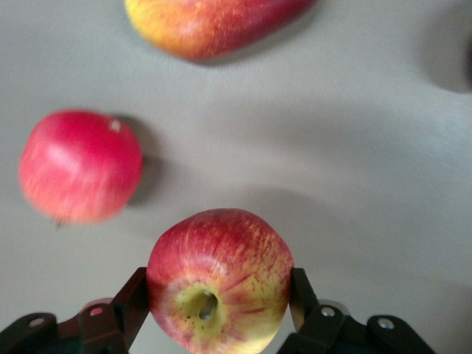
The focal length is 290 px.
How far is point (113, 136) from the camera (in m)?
0.18
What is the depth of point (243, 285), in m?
0.12
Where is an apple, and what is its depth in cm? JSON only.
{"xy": [220, 265], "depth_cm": 11.8}
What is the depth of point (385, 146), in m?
0.22
